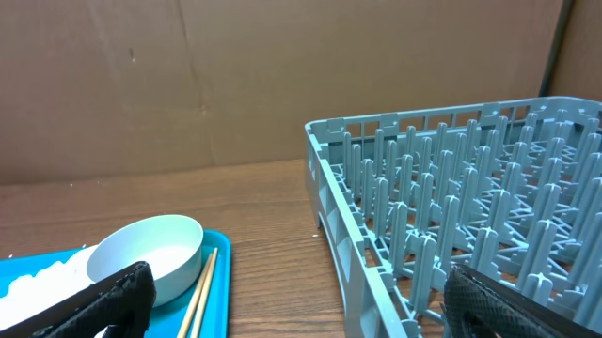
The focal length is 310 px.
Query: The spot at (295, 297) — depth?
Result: About 31.7 cm.
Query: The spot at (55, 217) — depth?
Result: About 50.1 cm.
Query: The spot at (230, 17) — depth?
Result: About 51.1 cm.
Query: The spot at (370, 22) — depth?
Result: About 52.8 cm.
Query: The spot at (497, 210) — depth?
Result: About 29.9 cm.
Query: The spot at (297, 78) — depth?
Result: About 56.3 cm.
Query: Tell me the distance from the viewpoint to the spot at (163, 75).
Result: About 54.7 cm.
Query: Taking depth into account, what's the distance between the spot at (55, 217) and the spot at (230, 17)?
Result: About 44.3 cm.
